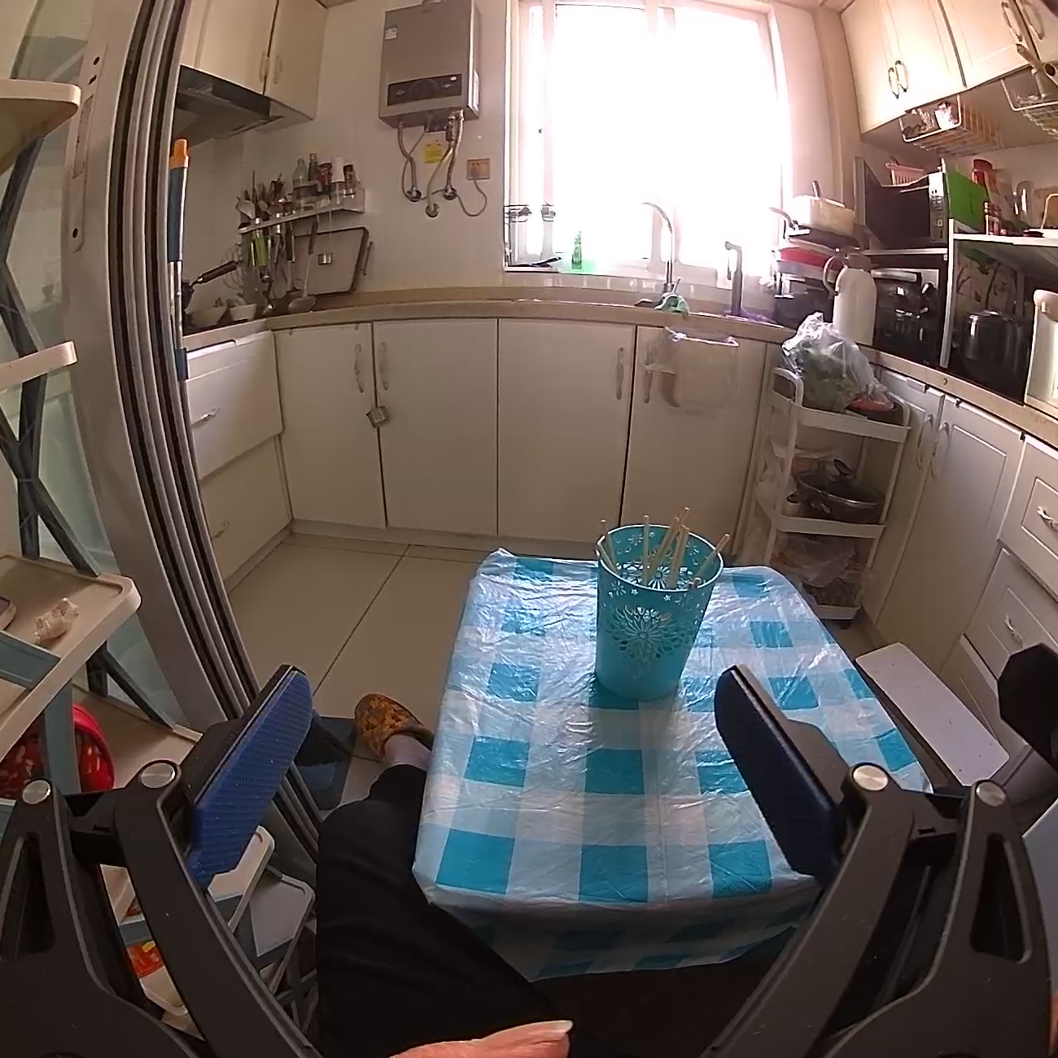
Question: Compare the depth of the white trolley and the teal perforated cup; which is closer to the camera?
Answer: The teal perforated cup is closest.

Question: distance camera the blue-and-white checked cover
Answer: 42.0 cm, roughly.

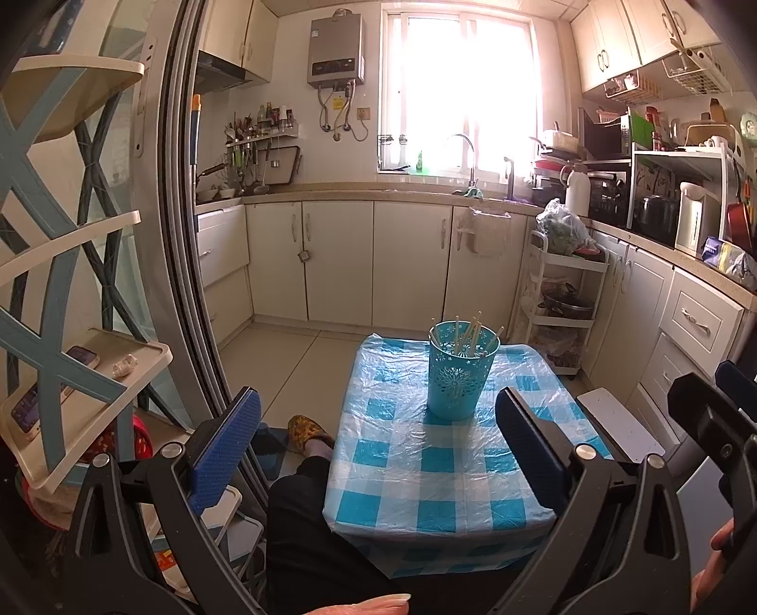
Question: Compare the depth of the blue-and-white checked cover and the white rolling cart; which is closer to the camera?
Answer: The blue-and-white checked cover is closest.

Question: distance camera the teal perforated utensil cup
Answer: 46.3 cm, roughly.

